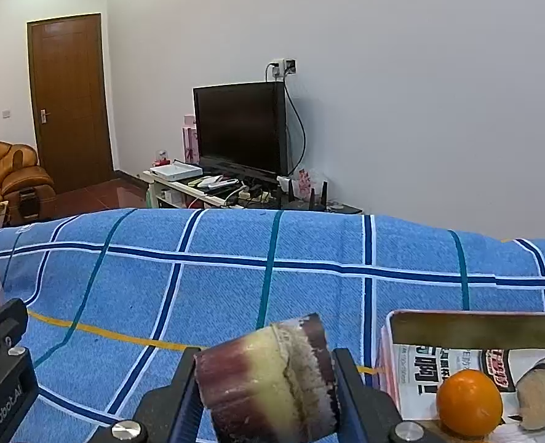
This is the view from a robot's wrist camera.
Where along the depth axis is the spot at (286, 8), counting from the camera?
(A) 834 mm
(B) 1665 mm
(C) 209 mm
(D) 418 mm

B

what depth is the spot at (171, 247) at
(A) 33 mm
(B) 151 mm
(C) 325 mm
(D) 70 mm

C

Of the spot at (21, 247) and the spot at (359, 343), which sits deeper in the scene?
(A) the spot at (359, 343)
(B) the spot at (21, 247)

B

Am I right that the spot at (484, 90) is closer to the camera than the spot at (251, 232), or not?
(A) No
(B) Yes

A

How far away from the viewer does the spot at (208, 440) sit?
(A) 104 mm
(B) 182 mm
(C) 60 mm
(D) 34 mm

B

